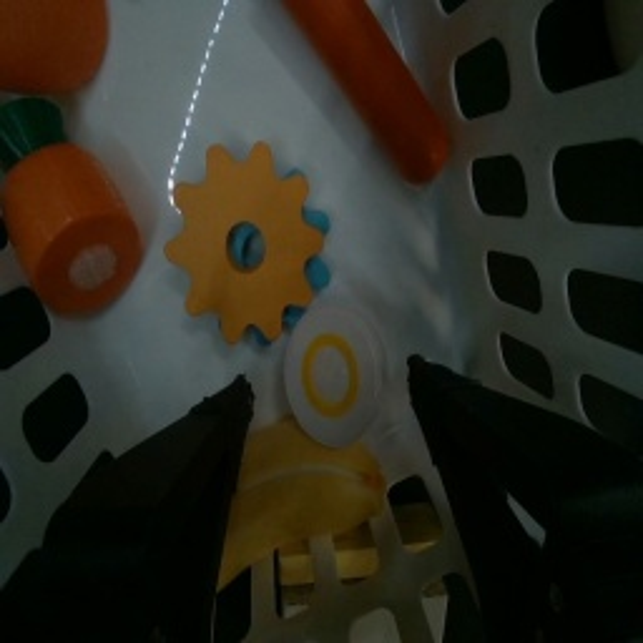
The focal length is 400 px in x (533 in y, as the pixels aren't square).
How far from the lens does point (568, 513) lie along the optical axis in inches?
2.79

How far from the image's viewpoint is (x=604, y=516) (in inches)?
2.81

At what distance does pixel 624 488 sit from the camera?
7.2cm

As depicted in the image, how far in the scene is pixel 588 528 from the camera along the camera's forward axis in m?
0.071

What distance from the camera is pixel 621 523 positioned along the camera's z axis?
0.234ft

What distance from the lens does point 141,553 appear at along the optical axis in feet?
0.226
